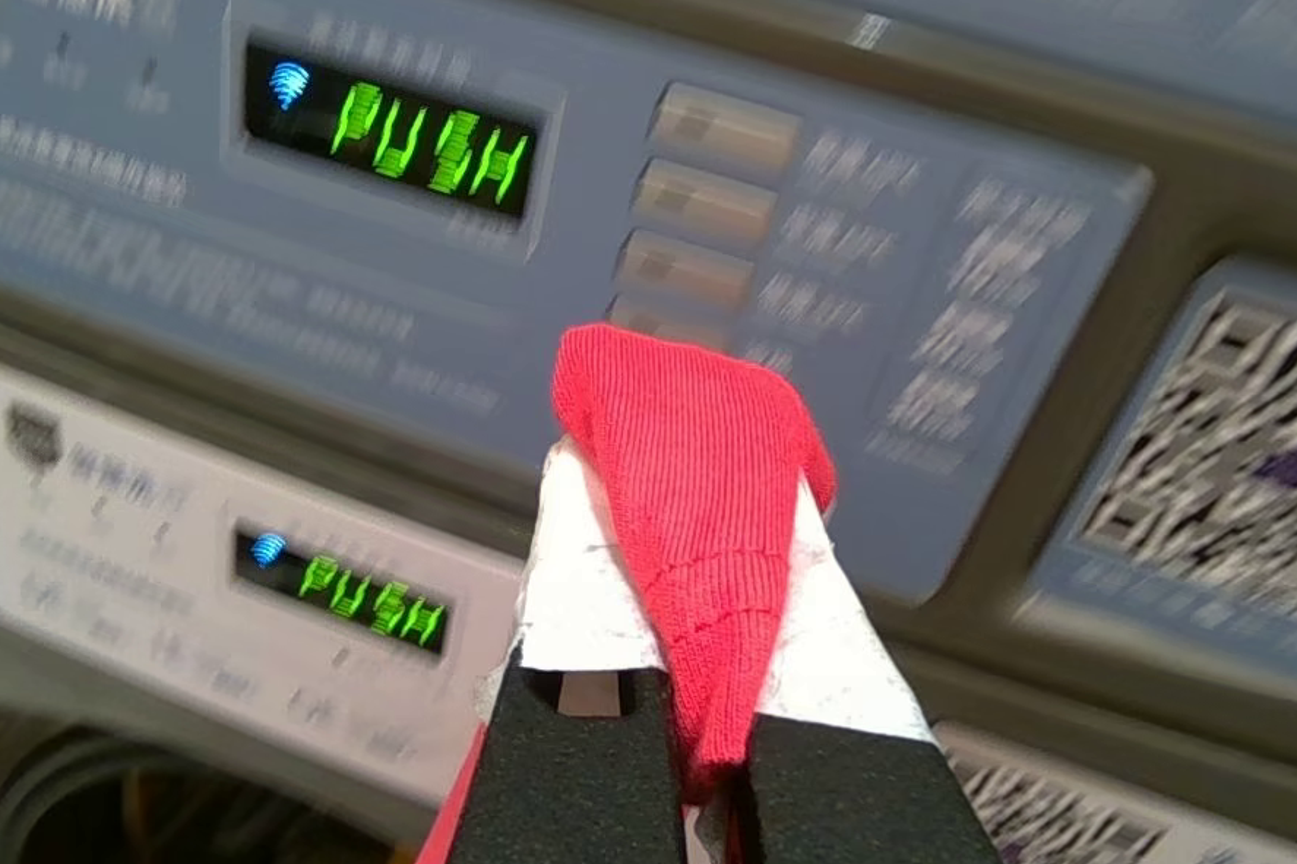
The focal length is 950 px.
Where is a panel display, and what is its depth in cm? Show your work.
Pixel: (364, 122)
Edge pixels: (243, 89), (531, 172)
Size in the image = √((531 − 243)² + (172 − 89)²) = 300 px
Physical size ≈ 7.1 cm
Distance from the camera = focal length × physical size ÷ size in the image = 950 × 7.1 ÷ 300 = 22.5 cm
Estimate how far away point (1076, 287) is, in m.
0.187
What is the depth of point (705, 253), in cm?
20.5
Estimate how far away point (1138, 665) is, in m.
0.226
